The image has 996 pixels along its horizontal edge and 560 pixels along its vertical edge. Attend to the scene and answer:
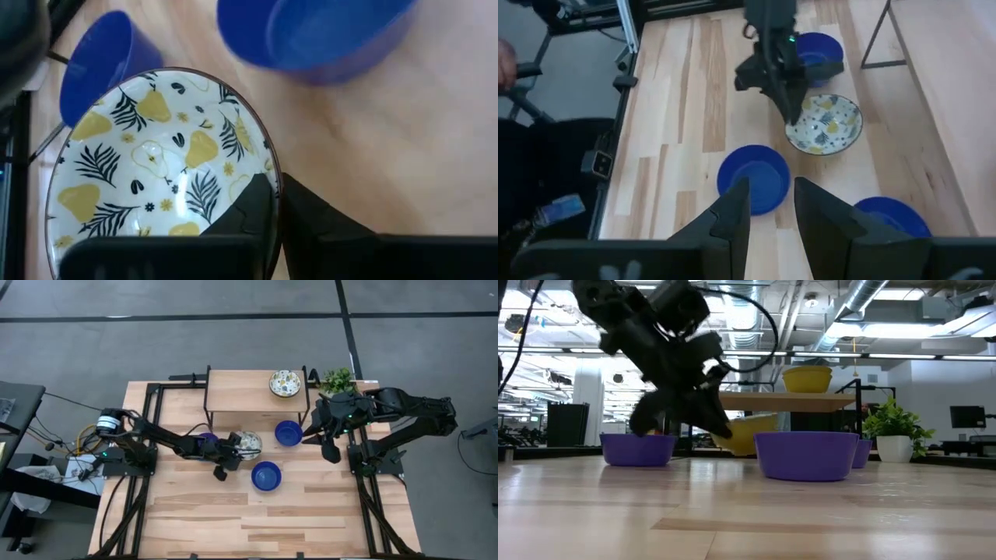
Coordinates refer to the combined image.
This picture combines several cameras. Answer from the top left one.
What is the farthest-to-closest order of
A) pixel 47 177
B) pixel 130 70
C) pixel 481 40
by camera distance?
pixel 47 177 > pixel 130 70 > pixel 481 40

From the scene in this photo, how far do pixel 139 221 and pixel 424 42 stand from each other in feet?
0.606

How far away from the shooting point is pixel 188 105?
0.425 ft

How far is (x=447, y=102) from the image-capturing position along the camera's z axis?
4.90 inches

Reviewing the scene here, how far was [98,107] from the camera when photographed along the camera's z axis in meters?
0.131

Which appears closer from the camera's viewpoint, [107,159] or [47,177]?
[107,159]

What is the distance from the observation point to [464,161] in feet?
0.388

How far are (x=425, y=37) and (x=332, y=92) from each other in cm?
5.4

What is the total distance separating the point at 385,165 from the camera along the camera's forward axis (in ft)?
0.444

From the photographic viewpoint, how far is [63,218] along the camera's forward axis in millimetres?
127

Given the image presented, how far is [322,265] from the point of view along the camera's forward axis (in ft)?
0.185

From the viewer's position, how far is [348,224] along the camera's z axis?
6.4 cm

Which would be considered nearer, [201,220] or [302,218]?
[302,218]

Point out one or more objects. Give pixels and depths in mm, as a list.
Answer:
- cream mini bowl [156,179]: 148 mm

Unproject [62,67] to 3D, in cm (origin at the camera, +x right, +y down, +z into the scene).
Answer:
(-29.8, -12.0, 39.5)

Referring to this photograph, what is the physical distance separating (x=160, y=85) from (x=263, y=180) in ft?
0.236

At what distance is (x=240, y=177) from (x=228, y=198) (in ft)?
0.045

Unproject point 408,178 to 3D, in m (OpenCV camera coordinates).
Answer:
(0.081, 0.018, 0.128)
